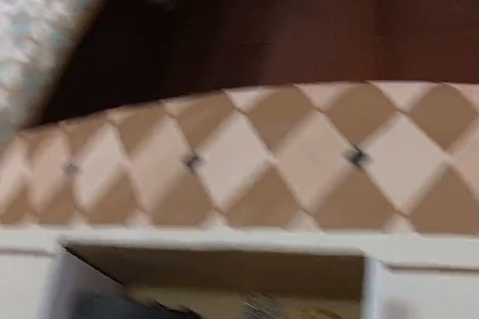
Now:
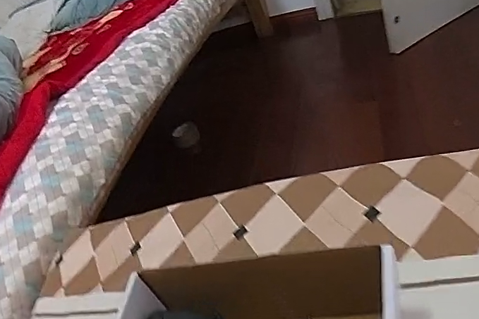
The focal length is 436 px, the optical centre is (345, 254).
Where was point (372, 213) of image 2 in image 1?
[359, 156]
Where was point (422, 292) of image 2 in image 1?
[409, 280]
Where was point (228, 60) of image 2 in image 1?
out of view
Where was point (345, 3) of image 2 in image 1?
out of view
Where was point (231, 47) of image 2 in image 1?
out of view
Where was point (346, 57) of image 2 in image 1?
out of view
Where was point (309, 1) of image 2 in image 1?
out of view
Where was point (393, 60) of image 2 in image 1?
out of view
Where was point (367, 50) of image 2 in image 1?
out of view
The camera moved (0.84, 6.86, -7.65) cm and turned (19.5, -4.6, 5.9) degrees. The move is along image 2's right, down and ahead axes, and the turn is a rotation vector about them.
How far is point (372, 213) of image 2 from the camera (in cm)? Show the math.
Match in image 1: (359, 156)
Lens distortion: small
Corrected for the turn = (359, 156) rotated by (-19.5, 4.6, -5.9) degrees = (392, 303)
Parallax in y = 303 − 213 = 90 px
Pixels from centre = 303 − 254 = 49 px
Depth = (focal length × move down − pixels from centre × move ahead) ÷ parallax = (436 × 6.86 − 49 × (-7.65)) ÷ 90 = (2990.96 − (-374.85)) ÷ 90 = 3365.81 ÷ 90 = 37.4 cm
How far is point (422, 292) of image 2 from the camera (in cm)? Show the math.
Match in image 1: (409, 280)
Lens distortion: small
Corrected for the turn = (409, 280) rotated by (-19.5, 4.6, -5.9) degrees = (463, 430)
Parallax in y = 430 − 292 = 138 px
Pixels from centre = 430 − 254 = 176 px
Depth = (focal length × move down − pixels from centre × move ahead) ÷ parallax = (436 × 6.86 − 176 × (-7.65)) ÷ 138 = (2990.96 − (-1346.4)) ÷ 138 = 4337.36 ÷ 138 = 31.4 cm
